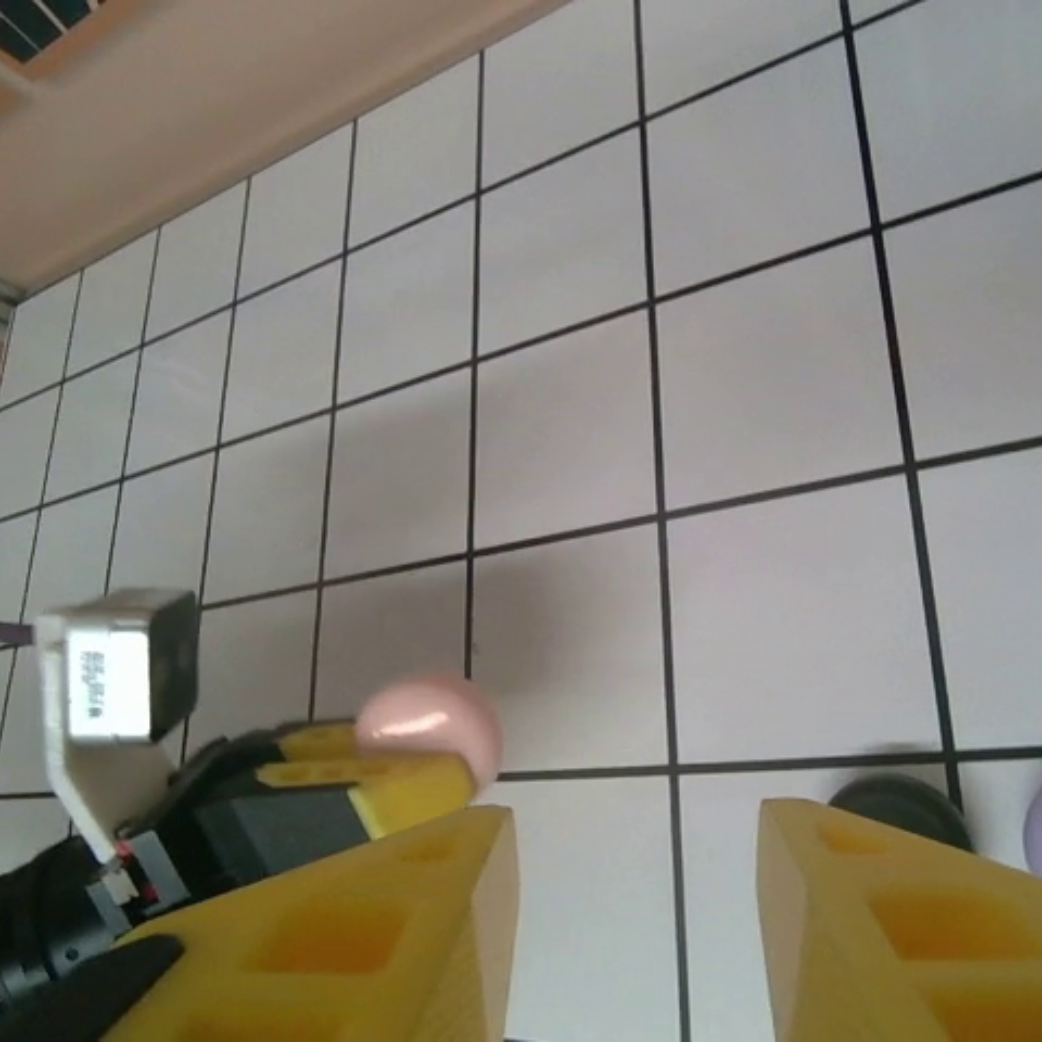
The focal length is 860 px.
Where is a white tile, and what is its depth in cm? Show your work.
Location: (752, 163)
Opposite edges: (652, 198), (855, 133)
Size in pixels = sqrt((855 - 652)^2 + (198 - 133)^2) = 213 px
Actual size: about 9.3 cm
Depth = focal length * actual size / size in pixels = 860 * 9.3 / 213 = 37.5 cm
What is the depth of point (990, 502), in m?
0.289
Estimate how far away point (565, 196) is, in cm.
42.5
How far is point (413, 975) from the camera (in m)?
0.059
